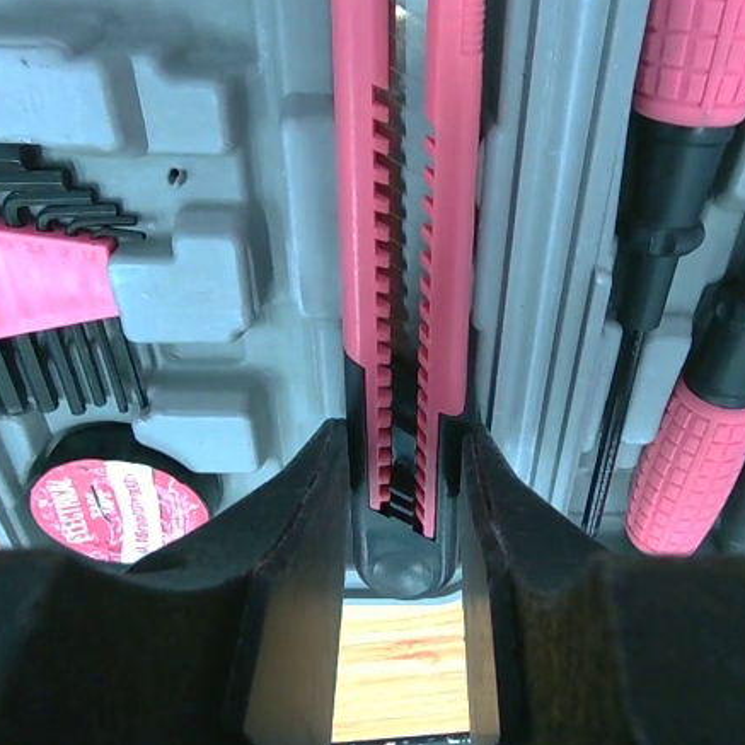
The distance from the camera to the round tape is 16 cm.
To line the gripper up with the round tape, it needs to move 7 cm to the left.
